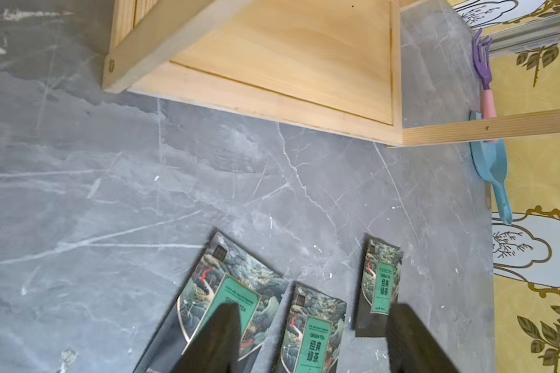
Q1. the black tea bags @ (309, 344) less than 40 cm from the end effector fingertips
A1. yes

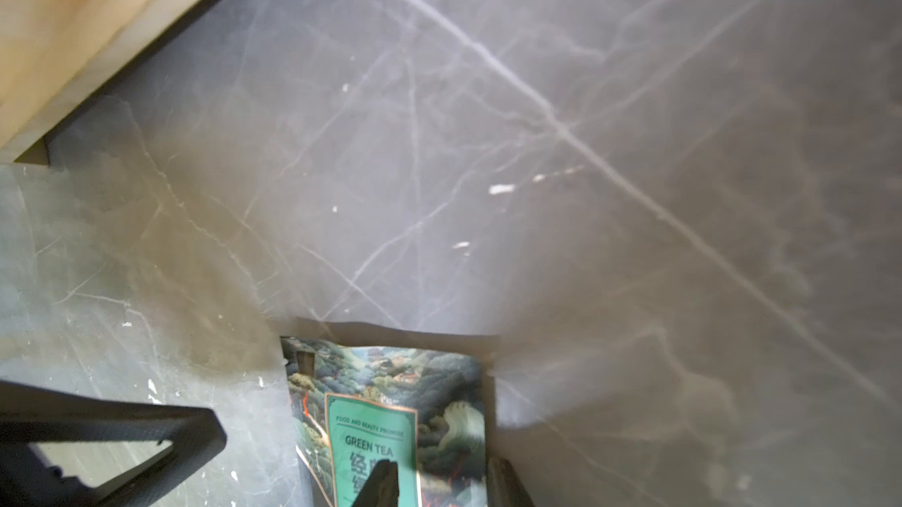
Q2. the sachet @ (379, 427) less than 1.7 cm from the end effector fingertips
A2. no

